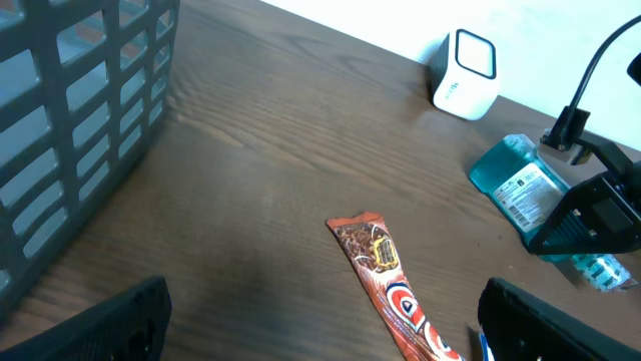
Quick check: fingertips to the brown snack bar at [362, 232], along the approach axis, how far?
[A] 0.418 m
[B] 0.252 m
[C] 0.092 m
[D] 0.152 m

[D] 0.152 m

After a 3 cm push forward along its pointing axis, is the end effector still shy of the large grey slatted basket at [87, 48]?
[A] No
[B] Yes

[B] Yes

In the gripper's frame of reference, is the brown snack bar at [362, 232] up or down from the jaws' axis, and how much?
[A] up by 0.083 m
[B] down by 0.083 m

[B] down by 0.083 m

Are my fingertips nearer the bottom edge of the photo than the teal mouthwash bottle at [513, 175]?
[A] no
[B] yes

[B] yes

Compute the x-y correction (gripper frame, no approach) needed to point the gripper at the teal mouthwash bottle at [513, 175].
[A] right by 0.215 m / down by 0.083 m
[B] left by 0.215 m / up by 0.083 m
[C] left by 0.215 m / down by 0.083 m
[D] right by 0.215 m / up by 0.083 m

[A] right by 0.215 m / down by 0.083 m

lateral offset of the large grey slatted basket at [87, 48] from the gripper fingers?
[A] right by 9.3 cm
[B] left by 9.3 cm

[B] left by 9.3 cm

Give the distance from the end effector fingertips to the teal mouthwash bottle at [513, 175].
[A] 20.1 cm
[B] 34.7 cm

[B] 34.7 cm

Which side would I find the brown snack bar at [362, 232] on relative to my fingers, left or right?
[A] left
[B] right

[B] right

